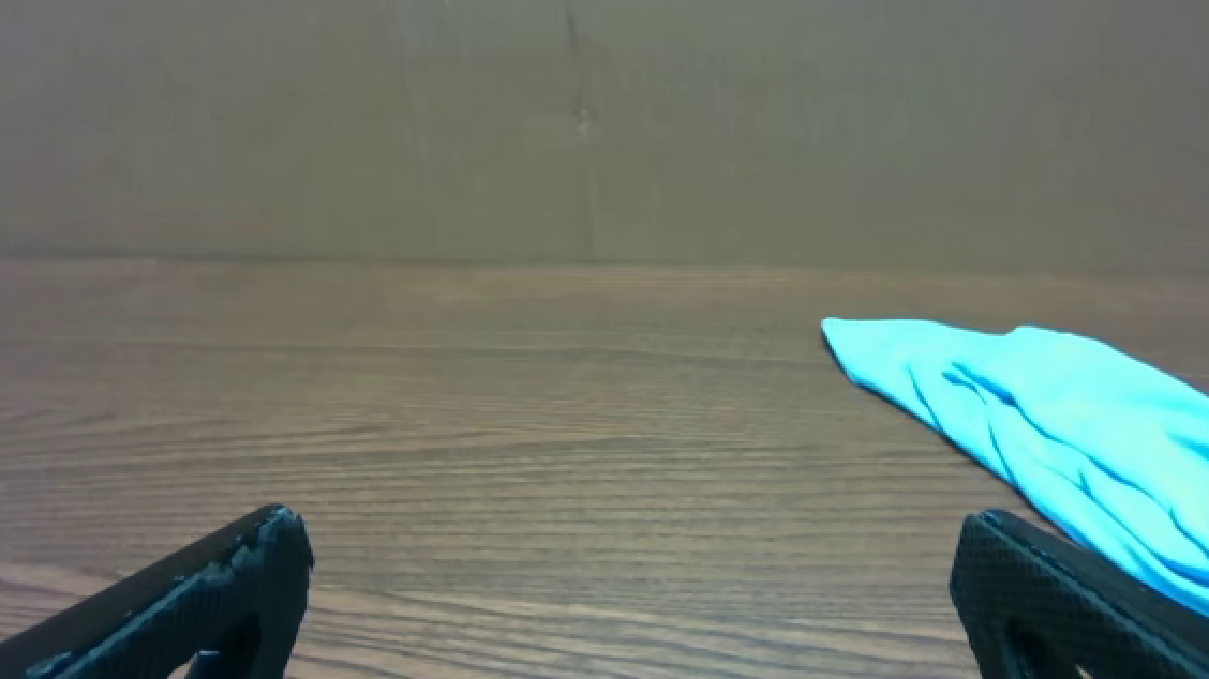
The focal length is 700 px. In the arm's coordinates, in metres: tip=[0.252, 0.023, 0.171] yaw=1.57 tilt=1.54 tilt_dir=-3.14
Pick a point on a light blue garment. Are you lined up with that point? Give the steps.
Light blue garment: pixel (1167, 483)
Going straight down, the gripper lands: below the image
Error right in the image: about 0.251 m
Error up in the image: about 0.190 m
Image right, in the arm's axes = (cos(yaw), sin(yaw)) = (cos(1.57), sin(1.57)) = (0.001, 1.000)
Image up, in the arm's axes = (-sin(yaw), cos(yaw)) = (-1.000, 0.001)
Move = error right * image right + error up * image up = 0.251 * (0.001, 1.000) + 0.190 * (-1.000, 0.001) = (-0.190, 0.251) m
Goal = tip + move = (0.252, 0.023) + (-0.190, 0.251) = (0.062, 0.274) m
Distance to move = sqrt((-0.190)^2 + 0.251^2) = 0.315 m
Lined up (within 0.02 m)? 0.315 >= 0.02, so no
